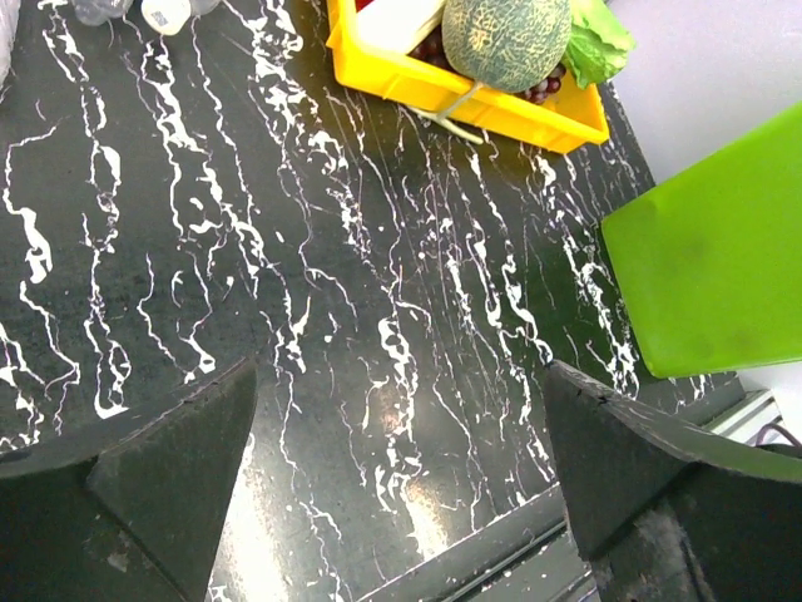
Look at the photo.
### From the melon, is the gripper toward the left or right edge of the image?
left

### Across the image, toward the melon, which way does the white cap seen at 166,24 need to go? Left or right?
right

